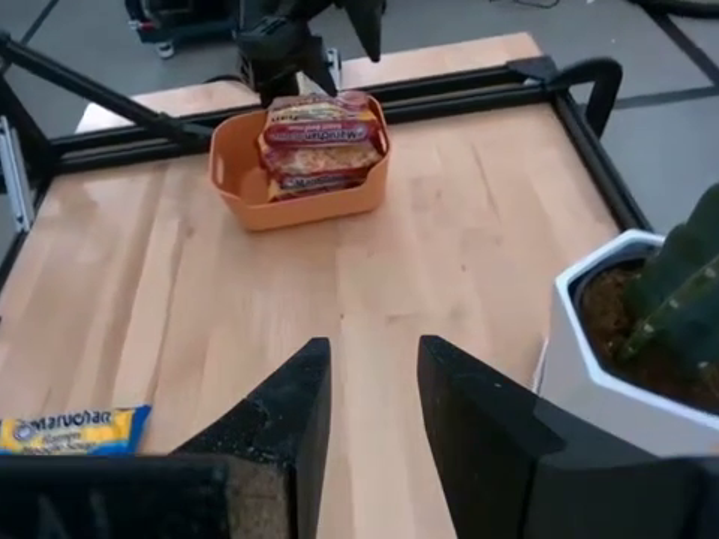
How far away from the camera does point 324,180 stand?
532 mm

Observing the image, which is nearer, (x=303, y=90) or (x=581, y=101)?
(x=303, y=90)

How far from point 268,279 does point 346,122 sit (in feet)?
0.625

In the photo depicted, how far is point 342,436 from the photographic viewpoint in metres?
0.422

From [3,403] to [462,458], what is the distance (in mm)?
560

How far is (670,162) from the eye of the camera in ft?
5.743

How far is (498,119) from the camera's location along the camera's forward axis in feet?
2.180

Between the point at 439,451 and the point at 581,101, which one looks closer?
the point at 439,451

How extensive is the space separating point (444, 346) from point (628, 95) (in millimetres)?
2284

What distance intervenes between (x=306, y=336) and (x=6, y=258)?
0.434 m

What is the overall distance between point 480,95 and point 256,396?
678 mm

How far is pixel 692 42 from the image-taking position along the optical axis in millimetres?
2167

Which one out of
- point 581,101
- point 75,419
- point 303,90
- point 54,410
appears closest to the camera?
point 75,419

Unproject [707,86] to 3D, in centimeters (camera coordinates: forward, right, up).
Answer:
(198.3, 135.5, 71.8)

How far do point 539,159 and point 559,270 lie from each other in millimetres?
169

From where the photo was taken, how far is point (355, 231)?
1.858 feet

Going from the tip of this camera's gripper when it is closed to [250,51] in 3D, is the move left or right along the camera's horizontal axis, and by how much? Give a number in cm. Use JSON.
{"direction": "left", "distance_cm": 10.1}

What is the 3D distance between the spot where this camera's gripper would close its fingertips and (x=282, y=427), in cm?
4.8

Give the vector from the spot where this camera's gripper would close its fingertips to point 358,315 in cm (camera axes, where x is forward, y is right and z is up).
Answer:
(38.7, -0.5, -2.7)

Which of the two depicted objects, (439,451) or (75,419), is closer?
(439,451)

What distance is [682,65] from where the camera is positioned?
6.826ft

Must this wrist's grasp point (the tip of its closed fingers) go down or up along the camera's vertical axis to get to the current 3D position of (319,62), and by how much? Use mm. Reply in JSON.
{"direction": "up", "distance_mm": 211}

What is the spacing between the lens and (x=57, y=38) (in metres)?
2.946

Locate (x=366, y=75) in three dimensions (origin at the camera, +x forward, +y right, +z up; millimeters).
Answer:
(753, 9, 300)

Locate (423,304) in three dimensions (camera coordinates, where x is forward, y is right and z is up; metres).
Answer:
(0.497, 0.063, -0.036)

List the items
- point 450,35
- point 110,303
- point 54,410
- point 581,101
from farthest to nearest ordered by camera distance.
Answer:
point 450,35, point 581,101, point 110,303, point 54,410

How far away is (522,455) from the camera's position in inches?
2.44
